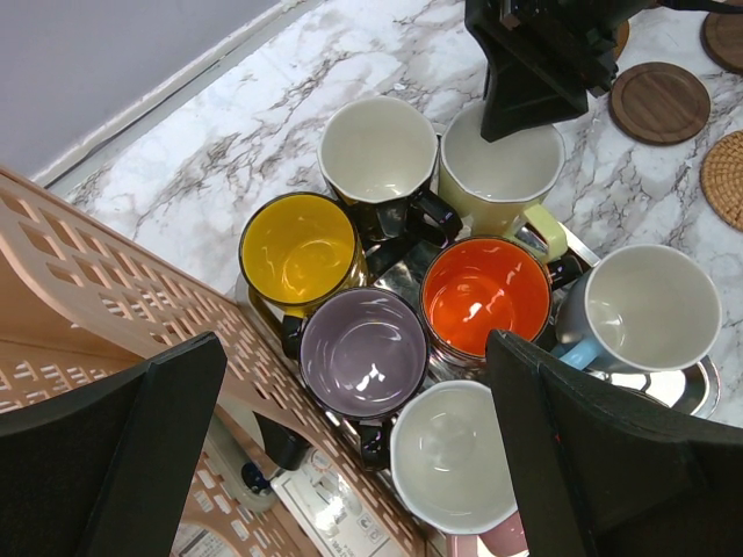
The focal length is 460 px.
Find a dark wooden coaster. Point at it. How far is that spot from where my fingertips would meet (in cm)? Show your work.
Where the fingertips would meet: at (353, 341), depth ≈ 14.9 cm
Dark wooden coaster: at (658, 103), depth ≈ 42.4 cm
Forward = object depth − fingertip depth = 42.4 − 14.9 = 27.5 cm
Right of the fingertips ≈ 27.4 cm
Down from the fingertips ≈ -18.9 cm
Total distance = √(forward² + right² + down²) = √(27.5² + 27.4² + (-18.9)²) = 43.2 cm
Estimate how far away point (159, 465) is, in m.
0.106
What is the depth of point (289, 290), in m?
0.399
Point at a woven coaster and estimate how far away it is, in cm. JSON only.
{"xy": [723, 161], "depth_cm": 40.4}
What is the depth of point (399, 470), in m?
0.262
